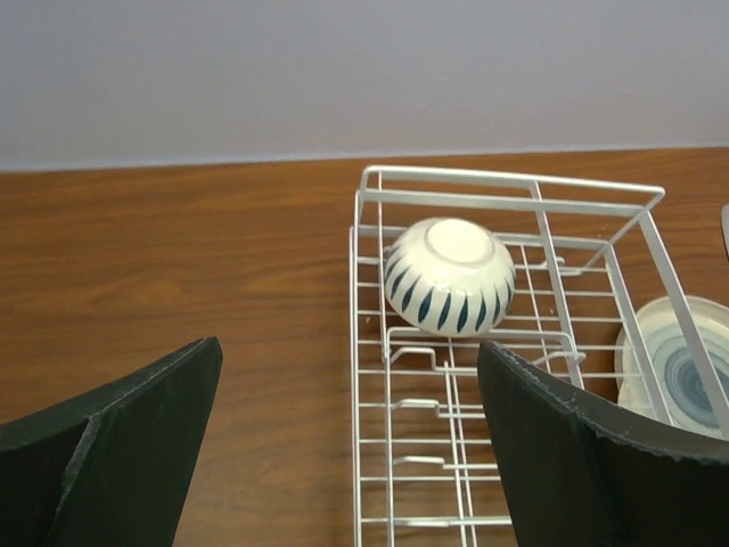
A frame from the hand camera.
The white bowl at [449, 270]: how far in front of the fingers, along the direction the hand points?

14.7 centimetres

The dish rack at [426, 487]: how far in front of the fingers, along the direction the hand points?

3.1 centimetres

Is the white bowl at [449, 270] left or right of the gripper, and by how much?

right 6.8 centimetres

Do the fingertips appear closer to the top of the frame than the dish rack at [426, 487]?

yes

